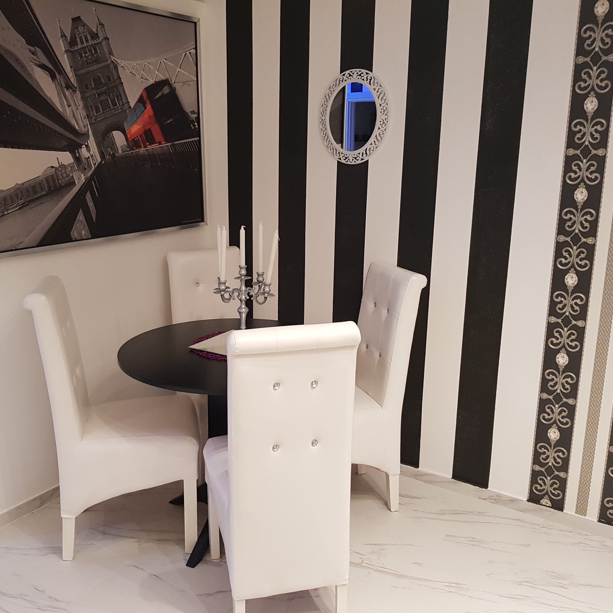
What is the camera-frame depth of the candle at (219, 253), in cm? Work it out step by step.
Edges: (221, 227), (221, 280)
True size across the view ≈ 21.6 cm
Size in the image = 280 - 227 = 53 px
Focal length ≈ 610 px
Distance from the camera = focal length · true size / size in the image = 610 · 21.6 / 53 = 248.6 cm
